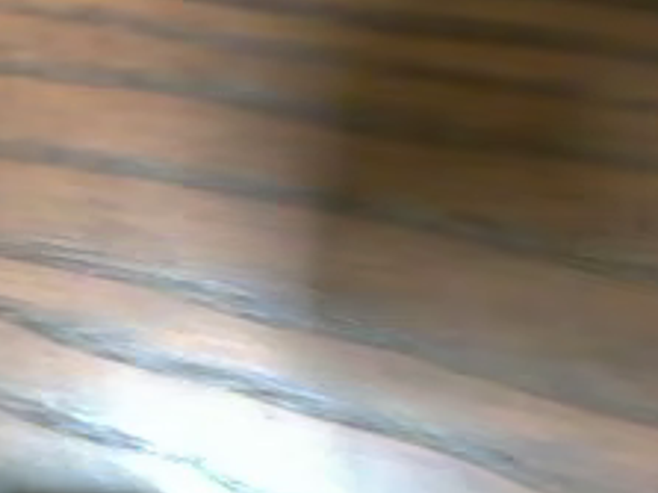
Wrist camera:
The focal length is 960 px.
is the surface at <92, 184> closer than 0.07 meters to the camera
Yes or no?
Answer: no
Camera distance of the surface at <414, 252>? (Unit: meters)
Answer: 0.135 meters
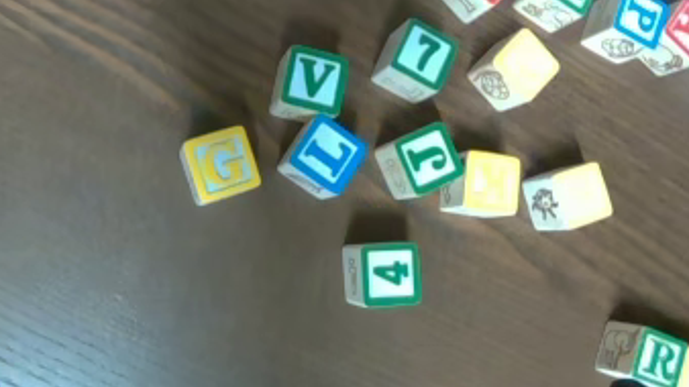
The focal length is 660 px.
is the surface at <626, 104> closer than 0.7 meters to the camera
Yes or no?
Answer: yes
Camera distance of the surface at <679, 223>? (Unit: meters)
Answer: 0.416 meters
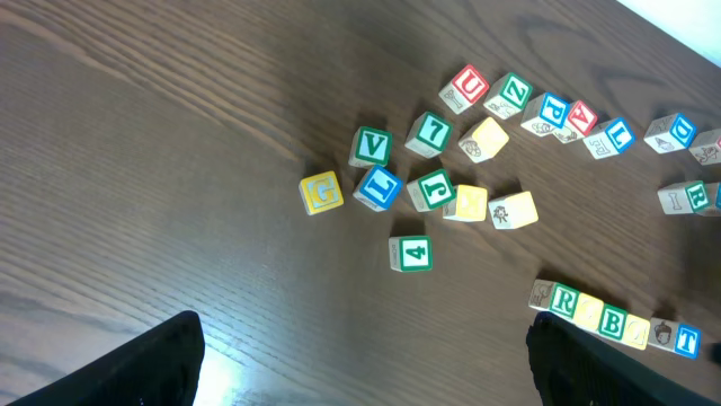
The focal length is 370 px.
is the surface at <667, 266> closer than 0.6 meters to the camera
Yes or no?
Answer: yes
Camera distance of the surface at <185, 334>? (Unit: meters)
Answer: 0.088 meters
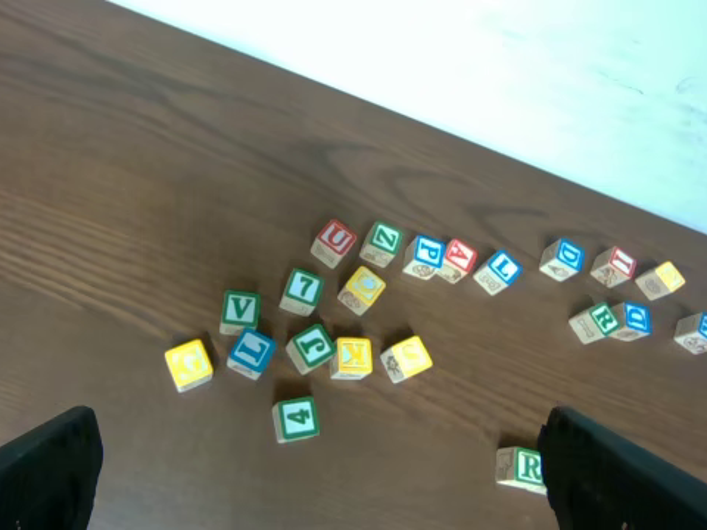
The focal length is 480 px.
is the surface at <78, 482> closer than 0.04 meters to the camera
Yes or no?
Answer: no
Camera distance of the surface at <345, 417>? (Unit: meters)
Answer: 0.422 meters
